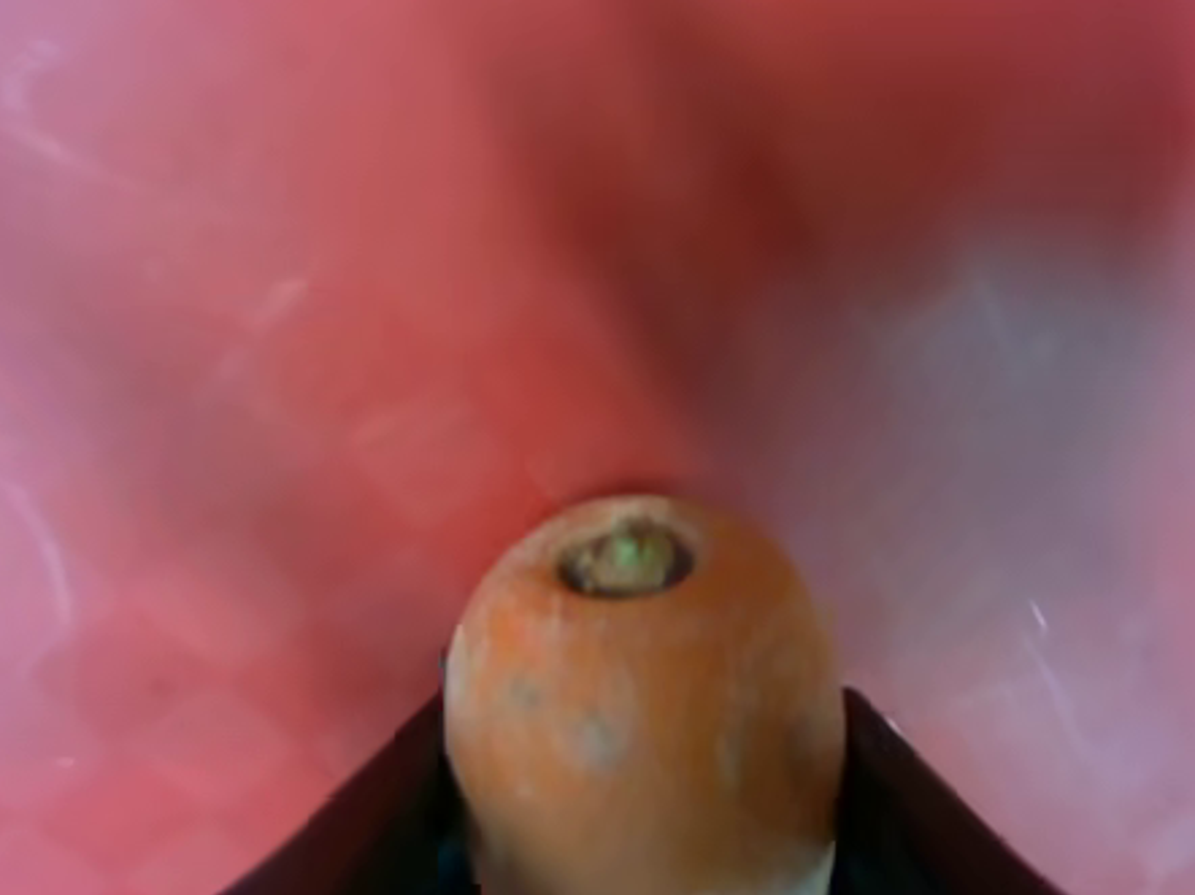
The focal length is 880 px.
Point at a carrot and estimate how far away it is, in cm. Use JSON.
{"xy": [644, 726], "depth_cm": 7.0}
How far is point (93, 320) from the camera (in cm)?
7.4
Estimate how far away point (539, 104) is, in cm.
7.7
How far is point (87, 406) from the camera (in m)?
0.076
